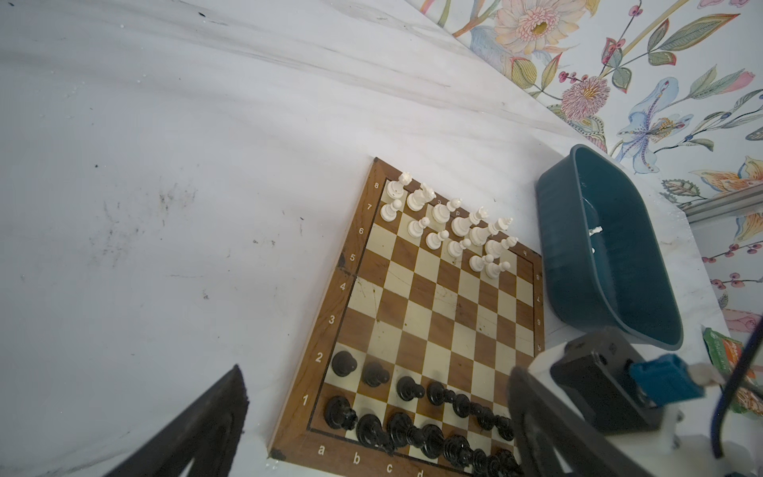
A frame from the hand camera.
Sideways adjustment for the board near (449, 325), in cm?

6.7 cm to the right

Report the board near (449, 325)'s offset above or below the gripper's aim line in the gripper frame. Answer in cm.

9.3 cm down

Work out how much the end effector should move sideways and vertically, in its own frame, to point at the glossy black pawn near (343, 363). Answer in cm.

2.3 cm to the left and 7.4 cm down

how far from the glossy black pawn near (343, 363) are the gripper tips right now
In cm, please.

10.4 cm

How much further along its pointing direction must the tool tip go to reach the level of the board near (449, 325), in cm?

12.1 cm

